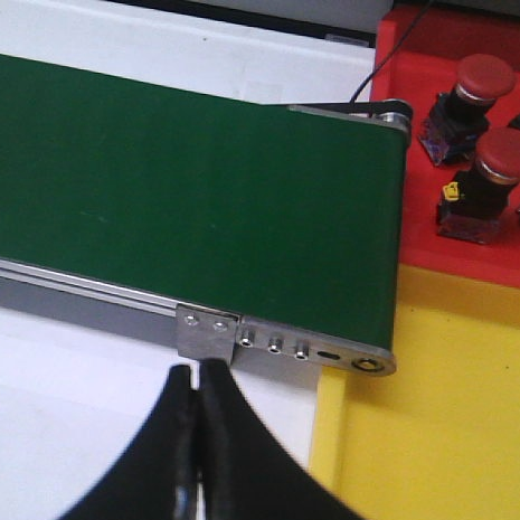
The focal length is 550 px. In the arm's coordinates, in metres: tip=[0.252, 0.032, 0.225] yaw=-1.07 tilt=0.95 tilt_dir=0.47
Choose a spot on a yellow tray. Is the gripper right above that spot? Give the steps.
Yellow tray: at (438, 447)
Spot straight below the gripper: below the picture
Gap right in the picture ≈ 0.138 m
Gap up in the picture ≈ 0.044 m
Picture right, in the arm's axes = (cos(yaw), sin(yaw)) = (cos(-1.07), sin(-1.07)) = (0.480, -0.877)
Picture up, in the arm's axes = (-sin(yaw), cos(yaw)) = (0.877, 0.480)
Move = gap right × picture right + gap up × picture up = 0.138 × (0.480, -0.877) + 0.044 × (0.877, 0.480) = (0.105, -0.100) m
New position = tip + move = (0.252, 0.032) + (0.105, -0.100) = (0.357, -0.068) m
Length of the move = √(0.105² + (-0.100)²) = 0.145 m
Lined up (within 0.02 m)? 0.145 ≥ 0.02, so no
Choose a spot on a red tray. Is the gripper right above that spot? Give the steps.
Red tray: at (422, 72)
Spot straight below the gripper: below the picture
Gap right in the picture ≈ 0.198 m
Gap up in the picture ≈ 0.351 m
Picture right, in the arm's axes = (cos(yaw), sin(yaw)) = (cos(-1.07), sin(-1.07)) = (0.480, -0.877)
Picture up, in the arm's axes = (-sin(yaw), cos(yaw)) = (0.877, 0.480)
Move = gap right × picture right + gap up × picture up = 0.198 × (0.480, -0.877) + 0.351 × (0.877, 0.480) = (0.403, -0.005) m
New position = tip + move = (0.252, 0.032) + (0.403, -0.005) = (0.655, 0.027) m
Length of the move = √(0.403² + (-0.005)²) = 0.403 m
Lined up (within 0.02 m)? 0.403 ≥ 0.02, so no
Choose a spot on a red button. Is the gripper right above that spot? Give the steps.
Red button: at (485, 77)
Spot straight below the gripper: below the picture
Gap right in the picture ≈ 0.192 m
Gap up in the picture ≈ 0.256 m
Picture right, in the arm's axes = (cos(yaw), sin(yaw)) = (cos(-1.07), sin(-1.07)) = (0.480, -0.877)
Picture up, in the arm's axes = (-sin(yaw), cos(yaw)) = (0.877, 0.480)
Move = gap right × picture right + gap up × picture up = 0.192 × (0.480, -0.877) + 0.256 × (0.877, 0.480) = (0.317, -0.046) m
New position = tip + move = (0.252, 0.032) + (0.317, -0.046) = (0.569, -0.014) m
Length of the move = √(0.317² + (-0.046)²) = 0.320 m
Lined up (within 0.02 m)? 0.320 ≥ 0.02, so no
